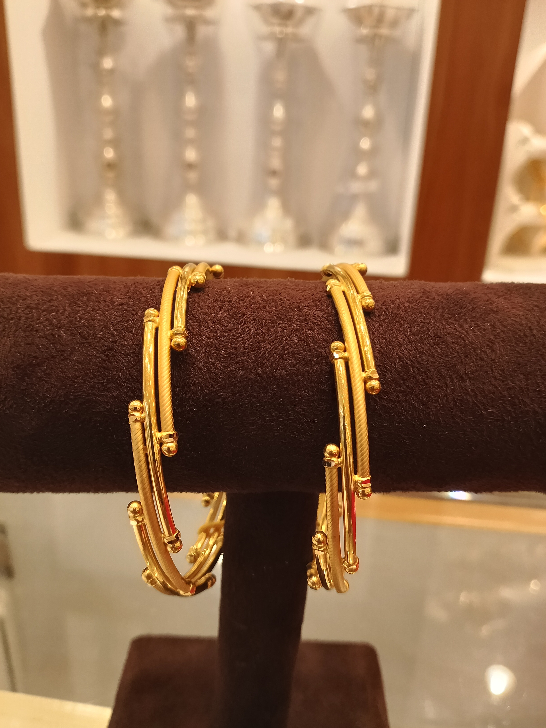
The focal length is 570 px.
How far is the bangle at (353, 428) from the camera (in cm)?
12.0
